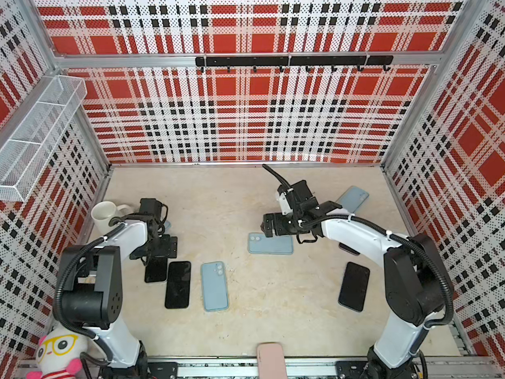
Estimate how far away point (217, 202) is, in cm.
111.6
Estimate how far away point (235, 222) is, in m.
1.073
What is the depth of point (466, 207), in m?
0.855
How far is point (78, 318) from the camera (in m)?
0.477
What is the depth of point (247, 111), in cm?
109.9
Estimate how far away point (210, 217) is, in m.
1.073
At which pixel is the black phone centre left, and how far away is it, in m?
(179, 272), 0.929 m
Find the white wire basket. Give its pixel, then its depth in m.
(9, 175), 0.695 m
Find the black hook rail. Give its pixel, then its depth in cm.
(358, 61), 89.7 cm
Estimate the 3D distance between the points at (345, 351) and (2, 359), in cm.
88.4
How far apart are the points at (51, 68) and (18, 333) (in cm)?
75.9
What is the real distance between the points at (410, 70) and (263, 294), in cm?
84.9
